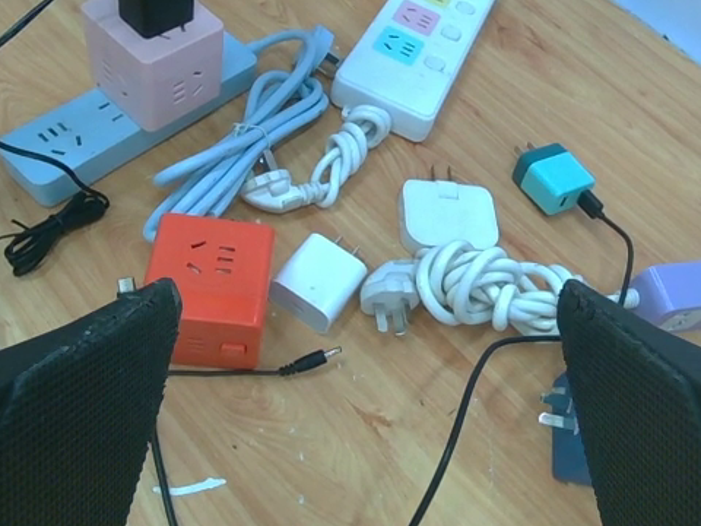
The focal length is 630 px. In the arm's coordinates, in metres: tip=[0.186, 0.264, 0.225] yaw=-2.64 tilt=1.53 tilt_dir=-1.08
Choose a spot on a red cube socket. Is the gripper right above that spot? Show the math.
Red cube socket: pixel (209, 252)
Spot straight below the gripper: (280, 507)
Offset right in the image: about -0.053 m
Offset up in the image: about 0.102 m
Image right, in the arm's axes = (cos(yaw), sin(yaw)) = (cos(-2.64), sin(-2.64)) = (-0.877, -0.481)
Image up, in the arm's axes = (-sin(yaw), cos(yaw)) = (0.481, -0.877)
Move = offset right * image right + offset up * image up = -0.053 * (-0.877, -0.481) + 0.102 * (0.481, -0.877) = (0.096, -0.064) m
Target = tip + move = (0.186, 0.264) + (0.096, -0.064) = (0.282, 0.200) m
Distance to move = sqrt(0.096^2 + (-0.064)^2) = 0.115 m
Lined up (within 0.02 m)? 0.115 >= 0.02, so no
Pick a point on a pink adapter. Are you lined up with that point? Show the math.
Pink adapter: pixel (154, 73)
Spot straight below the gripper: (280, 507)
Offset right in the image: about -0.102 m
Offset up in the image: about 0.203 m
Image right, in the arm's axes = (cos(yaw), sin(yaw)) = (cos(-2.64), sin(-2.64)) = (-0.877, -0.481)
Image up, in the arm's axes = (-sin(yaw), cos(yaw)) = (0.481, -0.877)
Move = offset right * image right + offset up * image up = -0.102 * (-0.877, -0.481) + 0.203 * (0.481, -0.877) = (0.187, -0.129) m
Target = tip + move = (0.186, 0.264) + (0.187, -0.129) = (0.373, 0.135) m
Distance to move = sqrt(0.187^2 + (-0.129)^2) = 0.227 m
Lined up (within 0.02 m)? 0.227 >= 0.02, so no
